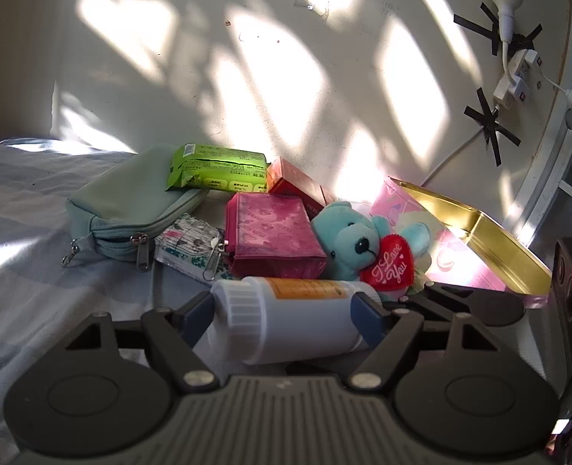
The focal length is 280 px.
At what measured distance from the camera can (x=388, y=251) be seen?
8.82 inches

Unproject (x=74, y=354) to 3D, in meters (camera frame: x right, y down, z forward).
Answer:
(-0.059, 0.034, 0.057)

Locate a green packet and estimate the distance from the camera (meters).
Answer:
(216, 168), 0.297 meters

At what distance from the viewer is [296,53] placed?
36.0 centimetres

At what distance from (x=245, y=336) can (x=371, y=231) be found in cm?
13.7

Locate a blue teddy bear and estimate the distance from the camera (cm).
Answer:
(349, 241), 21.2 cm

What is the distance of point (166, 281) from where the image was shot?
0.660 ft

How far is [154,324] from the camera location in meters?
0.085

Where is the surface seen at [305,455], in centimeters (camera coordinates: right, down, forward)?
(0.4, 4.0, 3.9)

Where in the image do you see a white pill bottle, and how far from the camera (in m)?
[289, 321], 0.131 m

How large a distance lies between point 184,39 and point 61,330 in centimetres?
38.9

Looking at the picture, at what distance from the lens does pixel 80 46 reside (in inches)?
10.96

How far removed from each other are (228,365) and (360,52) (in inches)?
17.54

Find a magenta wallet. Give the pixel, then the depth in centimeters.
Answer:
(273, 233), 21.6 centimeters

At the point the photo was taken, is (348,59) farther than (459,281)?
Yes

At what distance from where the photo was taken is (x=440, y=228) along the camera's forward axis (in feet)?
1.027

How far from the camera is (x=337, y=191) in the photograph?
1.656 ft

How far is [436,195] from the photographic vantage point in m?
0.509

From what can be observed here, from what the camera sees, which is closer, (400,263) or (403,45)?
(400,263)

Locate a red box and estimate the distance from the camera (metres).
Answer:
(297, 184), 0.283 metres

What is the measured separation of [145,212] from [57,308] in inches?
4.41

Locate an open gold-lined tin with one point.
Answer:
(490, 245)

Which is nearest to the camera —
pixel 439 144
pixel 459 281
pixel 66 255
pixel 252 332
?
pixel 252 332
